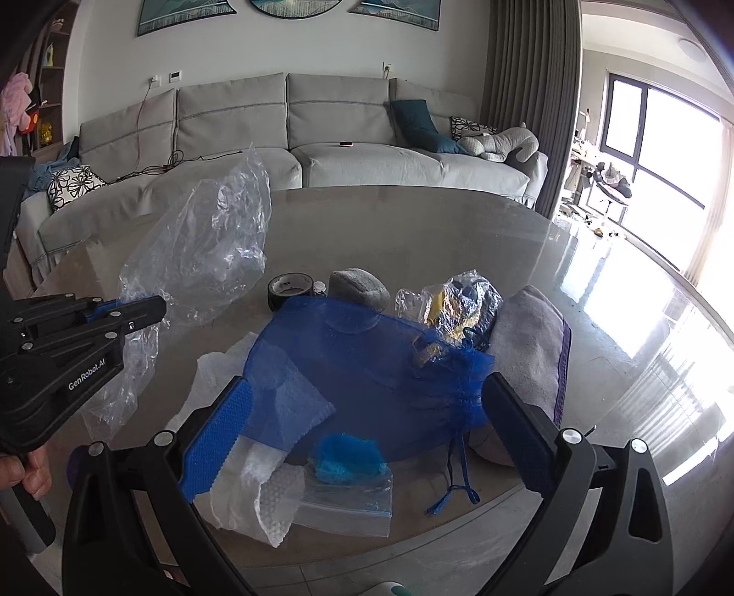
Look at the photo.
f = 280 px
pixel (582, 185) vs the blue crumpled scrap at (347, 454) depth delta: 238 centimetres
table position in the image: (413, 220)
